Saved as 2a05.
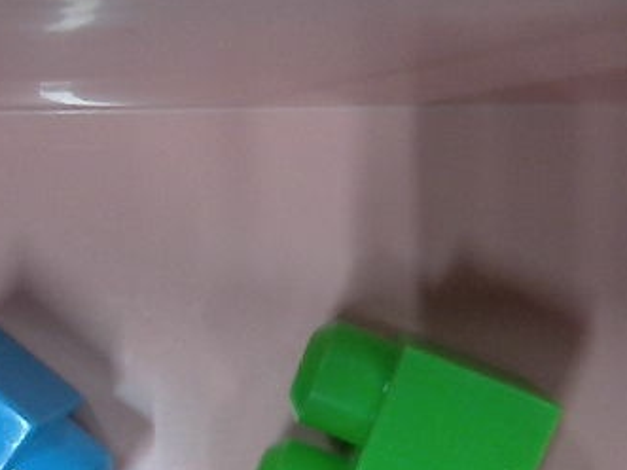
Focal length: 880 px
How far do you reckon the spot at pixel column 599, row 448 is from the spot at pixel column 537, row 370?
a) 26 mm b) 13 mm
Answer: a
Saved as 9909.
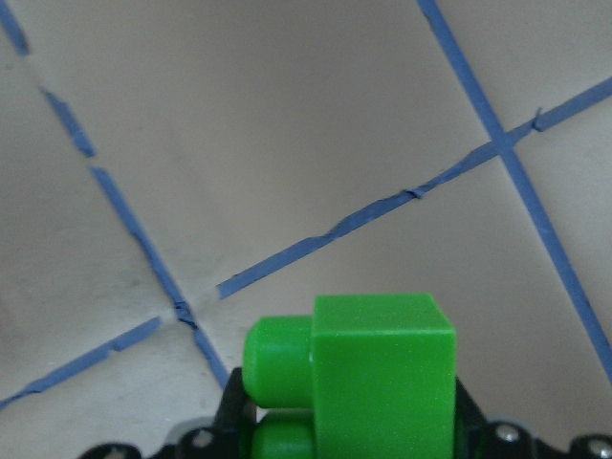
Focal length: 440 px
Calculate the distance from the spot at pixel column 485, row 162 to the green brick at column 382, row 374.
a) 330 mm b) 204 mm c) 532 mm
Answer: b
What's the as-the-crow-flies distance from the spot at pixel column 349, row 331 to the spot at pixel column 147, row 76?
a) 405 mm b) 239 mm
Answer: b
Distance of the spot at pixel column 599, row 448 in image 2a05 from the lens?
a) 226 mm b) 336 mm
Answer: a
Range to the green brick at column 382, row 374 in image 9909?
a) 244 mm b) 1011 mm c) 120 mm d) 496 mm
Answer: c
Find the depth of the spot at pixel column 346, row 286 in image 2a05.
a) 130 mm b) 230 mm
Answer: b
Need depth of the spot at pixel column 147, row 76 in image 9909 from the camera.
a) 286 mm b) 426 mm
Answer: a
